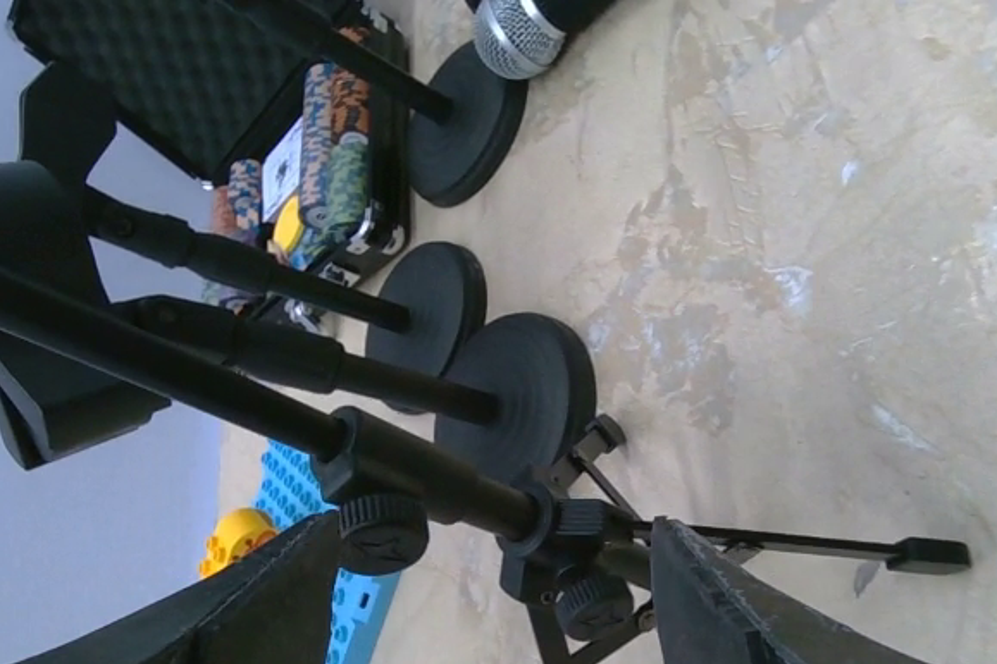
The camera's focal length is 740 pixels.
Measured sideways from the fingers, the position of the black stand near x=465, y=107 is 34 millimetres left.
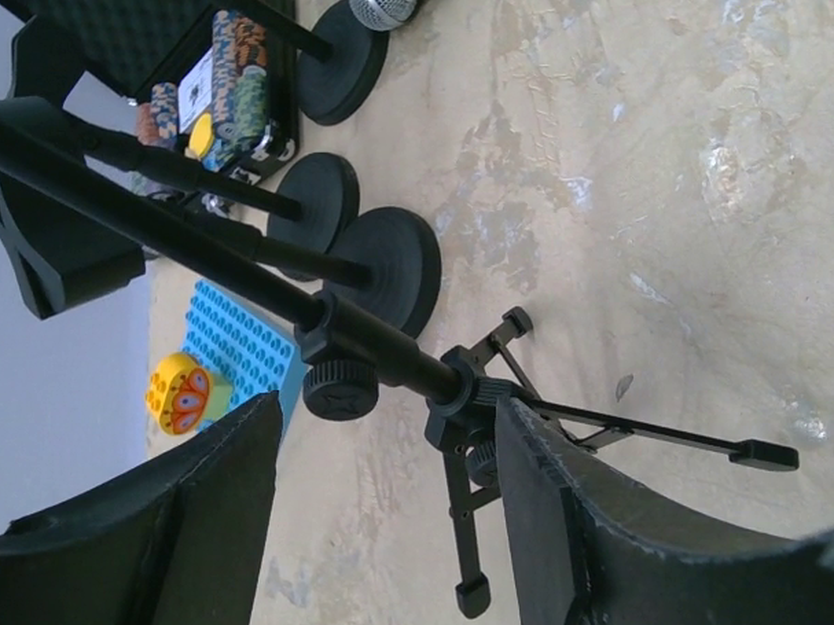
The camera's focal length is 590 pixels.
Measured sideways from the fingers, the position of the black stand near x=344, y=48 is 53 millimetres left.
